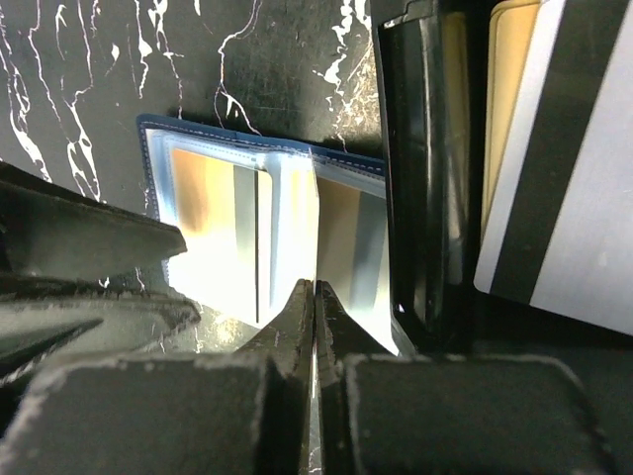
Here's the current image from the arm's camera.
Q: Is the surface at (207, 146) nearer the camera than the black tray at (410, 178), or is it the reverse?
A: the black tray at (410, 178)
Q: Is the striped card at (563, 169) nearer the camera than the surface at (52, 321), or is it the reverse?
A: the striped card at (563, 169)
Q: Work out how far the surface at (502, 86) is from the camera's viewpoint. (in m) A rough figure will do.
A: 0.10 metres
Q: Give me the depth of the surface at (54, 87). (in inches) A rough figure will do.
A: 9 inches
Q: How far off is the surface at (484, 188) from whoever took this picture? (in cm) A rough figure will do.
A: 12 centimetres
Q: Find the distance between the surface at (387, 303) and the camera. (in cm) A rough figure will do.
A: 17 centimetres
